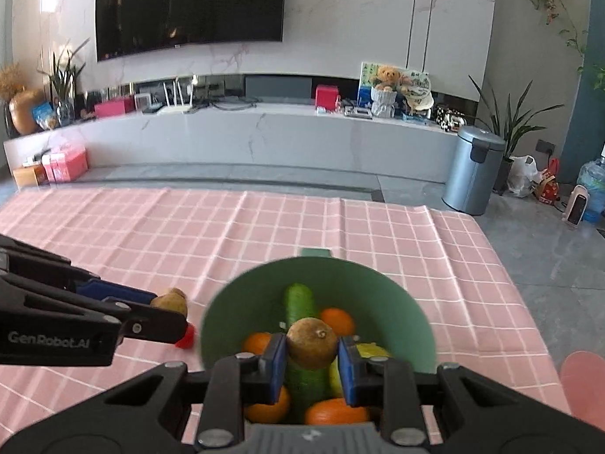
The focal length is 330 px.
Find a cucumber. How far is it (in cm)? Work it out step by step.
Location: (300, 305)
Edges: (285, 307), (313, 299)
Size in pixels = sqrt((313 - 285)**2 + (307 - 299)**2) = 29 px
Real size ~ 2.7 cm
Distance = focal length * real size / size in pixels = 330 * 2.7 / 29 = 30.7 cm
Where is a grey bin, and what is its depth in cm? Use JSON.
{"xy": [480, 148], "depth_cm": 123.6}
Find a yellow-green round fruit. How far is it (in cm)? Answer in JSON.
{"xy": [373, 348], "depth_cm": 26.8}
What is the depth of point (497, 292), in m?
0.420
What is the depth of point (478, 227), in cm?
56.2
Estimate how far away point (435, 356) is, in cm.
23.4
